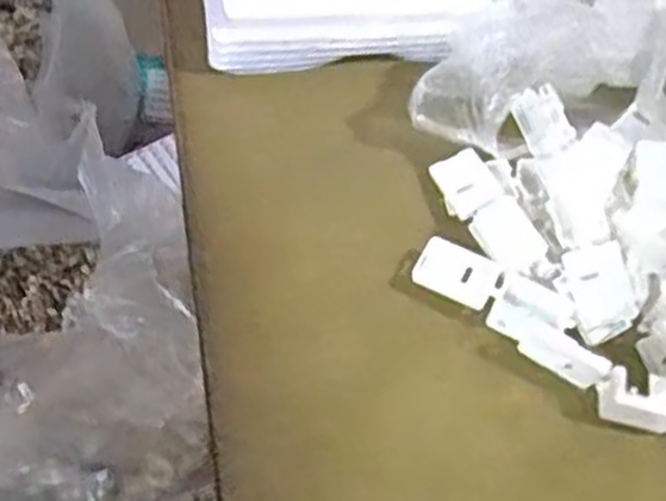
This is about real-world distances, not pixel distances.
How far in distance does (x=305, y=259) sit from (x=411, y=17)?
0.12 m

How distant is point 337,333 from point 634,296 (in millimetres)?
103

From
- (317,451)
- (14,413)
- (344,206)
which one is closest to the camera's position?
(317,451)

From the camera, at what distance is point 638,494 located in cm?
27.4

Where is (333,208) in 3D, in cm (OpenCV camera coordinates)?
(0.0, -1.6, 32.0)

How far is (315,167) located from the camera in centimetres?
32.7

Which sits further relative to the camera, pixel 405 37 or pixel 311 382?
pixel 405 37

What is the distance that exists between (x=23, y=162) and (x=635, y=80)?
0.60m

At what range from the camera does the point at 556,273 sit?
0.987ft

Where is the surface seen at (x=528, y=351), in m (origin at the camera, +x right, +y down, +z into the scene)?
(0.067, 0.035, 0.293)

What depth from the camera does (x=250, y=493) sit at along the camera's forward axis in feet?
0.85

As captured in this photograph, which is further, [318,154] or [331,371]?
[318,154]

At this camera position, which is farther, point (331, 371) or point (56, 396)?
point (56, 396)

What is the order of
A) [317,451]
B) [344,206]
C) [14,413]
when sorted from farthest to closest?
[14,413], [344,206], [317,451]

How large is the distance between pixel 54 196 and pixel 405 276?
573 millimetres

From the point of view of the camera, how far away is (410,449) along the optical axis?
273 millimetres

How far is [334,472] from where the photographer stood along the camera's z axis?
0.869ft

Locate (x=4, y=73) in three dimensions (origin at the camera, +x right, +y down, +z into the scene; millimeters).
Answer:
(-332, -179, 847)

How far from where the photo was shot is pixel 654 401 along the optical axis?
275 millimetres

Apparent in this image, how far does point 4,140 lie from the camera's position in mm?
840

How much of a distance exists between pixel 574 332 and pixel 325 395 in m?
0.09

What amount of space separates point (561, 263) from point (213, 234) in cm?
12.4

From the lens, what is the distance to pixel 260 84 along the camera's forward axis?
348mm
